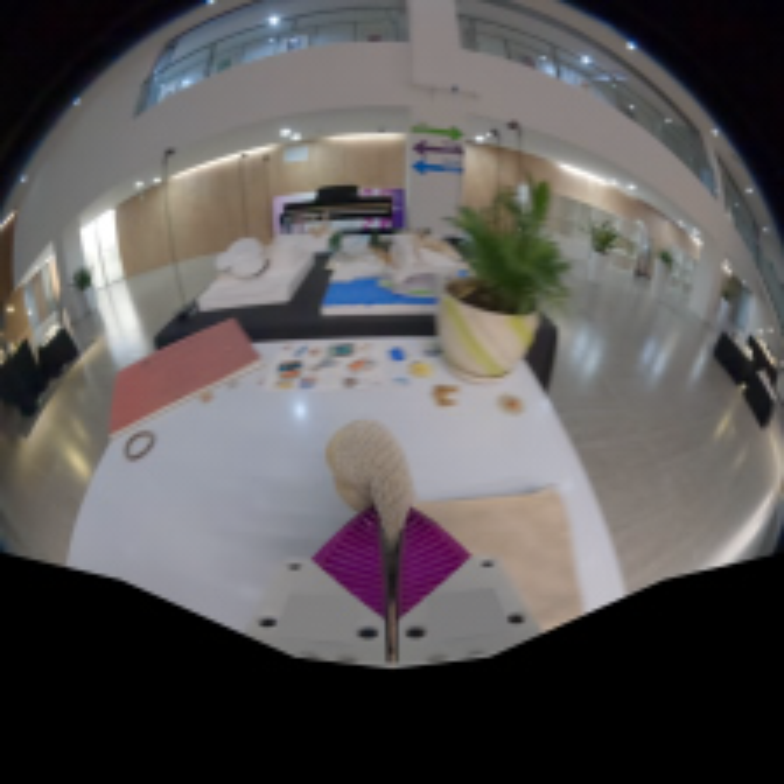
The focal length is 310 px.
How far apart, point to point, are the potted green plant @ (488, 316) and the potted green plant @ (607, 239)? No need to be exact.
494 cm
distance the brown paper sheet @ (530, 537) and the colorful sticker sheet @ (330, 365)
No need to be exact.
44 cm
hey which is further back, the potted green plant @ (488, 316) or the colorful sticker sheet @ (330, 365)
the colorful sticker sheet
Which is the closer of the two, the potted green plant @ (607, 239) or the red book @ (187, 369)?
the red book
